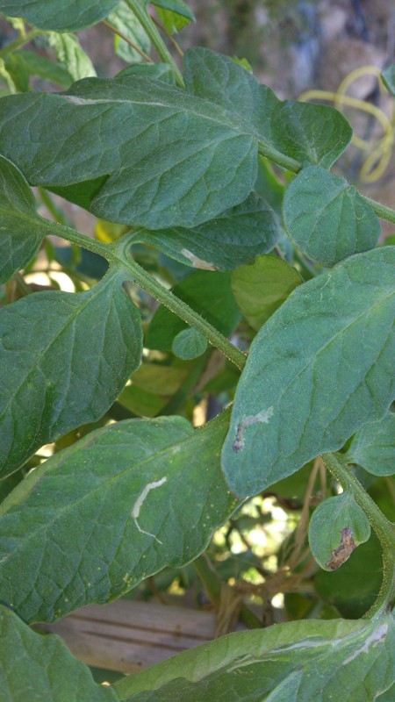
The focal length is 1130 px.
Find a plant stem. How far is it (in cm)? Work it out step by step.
Location: (149, 286)
Edge pixels: (42, 219), (246, 358)
Size in the image = sqrt((246 - 42)**2 + (358 - 219)**2) = 247 px
Actual size ~ 7.9 cm
Distance from the camera = focal length * actual size / size in the image = 1130 * 7.9 / 247 = 36.1 cm
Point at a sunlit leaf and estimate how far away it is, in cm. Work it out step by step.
Location: (328, 217)
Edge pixels: (291, 182), (367, 250)
Size in the image = sqrt((367 - 291)**2 + (250 - 182)**2) = 102 px
Actual size ~ 3.2 cm
Distance from the camera = focal length * actual size / size in the image = 1130 * 3.2 / 102 = 35.5 cm
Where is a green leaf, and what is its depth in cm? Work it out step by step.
Location: (268, 111)
Edge pixels: (185, 60), (341, 152)
Size in the image = sqrt((341 - 185)**2 + (152 - 60)**2) = 181 px
Actual size ~ 6.3 cm
Distance from the camera = focal length * actual size / size in the image = 1130 * 6.3 / 181 = 39.3 cm
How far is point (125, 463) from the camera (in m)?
0.349
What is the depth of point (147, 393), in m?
0.544
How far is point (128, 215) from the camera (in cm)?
35.1
